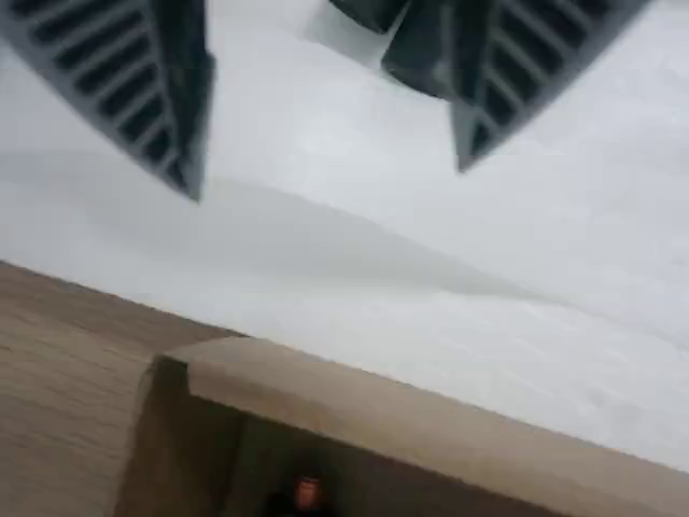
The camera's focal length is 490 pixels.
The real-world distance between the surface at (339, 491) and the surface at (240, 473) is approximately 5 cm.
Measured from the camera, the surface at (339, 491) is 23 cm away.
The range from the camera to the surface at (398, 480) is 23 cm.
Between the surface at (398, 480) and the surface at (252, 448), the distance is 7 cm.
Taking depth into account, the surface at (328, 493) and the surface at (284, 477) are 2 cm apart.
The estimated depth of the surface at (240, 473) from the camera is 23 cm.
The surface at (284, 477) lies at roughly 23 cm from the camera.
